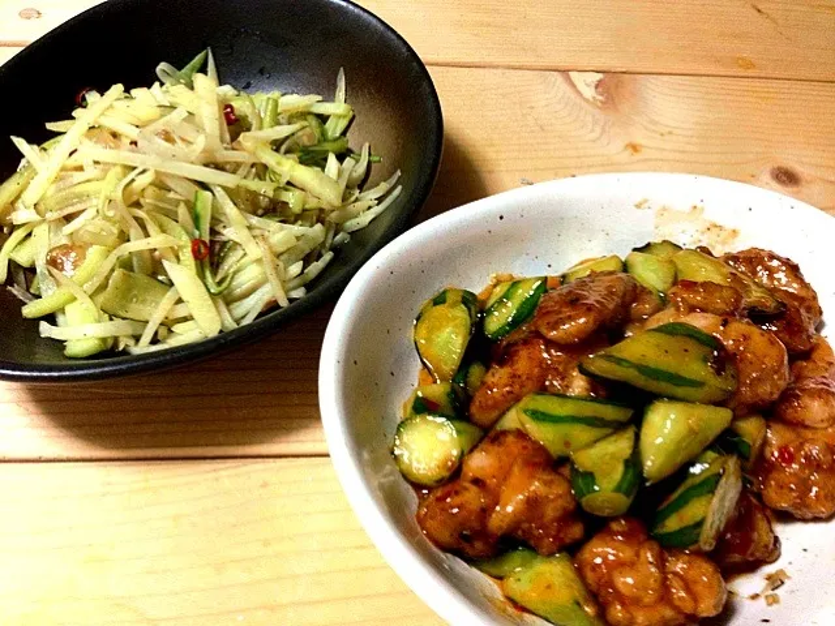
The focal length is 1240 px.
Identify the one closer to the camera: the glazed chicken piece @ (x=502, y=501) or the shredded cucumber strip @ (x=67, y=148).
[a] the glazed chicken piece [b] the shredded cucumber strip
a
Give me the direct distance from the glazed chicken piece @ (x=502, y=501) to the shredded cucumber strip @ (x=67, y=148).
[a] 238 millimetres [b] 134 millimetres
a
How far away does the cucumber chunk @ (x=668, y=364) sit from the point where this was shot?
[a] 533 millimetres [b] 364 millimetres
b
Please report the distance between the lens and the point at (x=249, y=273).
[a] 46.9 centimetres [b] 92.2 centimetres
a
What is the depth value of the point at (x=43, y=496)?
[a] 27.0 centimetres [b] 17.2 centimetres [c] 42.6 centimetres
c
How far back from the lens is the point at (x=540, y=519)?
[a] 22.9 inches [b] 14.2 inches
b
